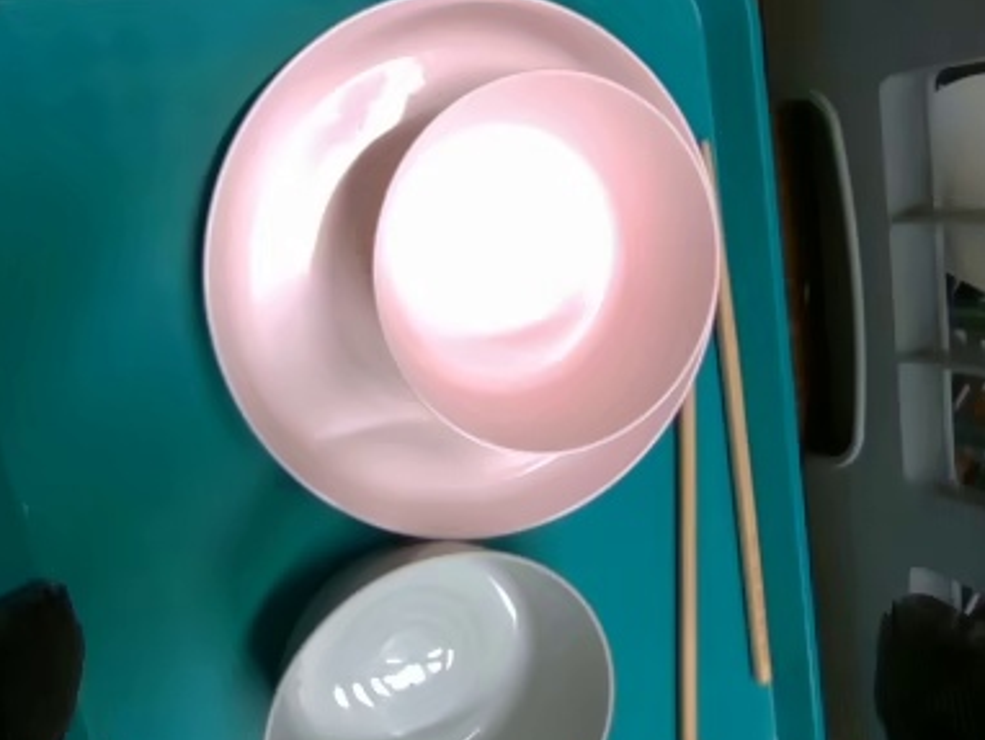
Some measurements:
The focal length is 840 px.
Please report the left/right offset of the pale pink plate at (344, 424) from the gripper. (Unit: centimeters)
Left: 5 cm

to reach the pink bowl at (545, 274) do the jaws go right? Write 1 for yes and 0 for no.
1

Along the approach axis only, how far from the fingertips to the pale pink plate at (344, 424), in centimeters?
Roughly 17 cm

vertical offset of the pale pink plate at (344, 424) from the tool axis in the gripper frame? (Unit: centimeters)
Down: 8 cm

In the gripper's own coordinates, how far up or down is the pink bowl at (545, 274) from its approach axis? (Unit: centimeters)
Down: 4 cm

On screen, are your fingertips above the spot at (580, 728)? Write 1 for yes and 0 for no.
1

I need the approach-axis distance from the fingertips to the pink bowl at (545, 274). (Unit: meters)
Roughly 0.21 m

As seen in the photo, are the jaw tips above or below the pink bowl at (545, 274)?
Below

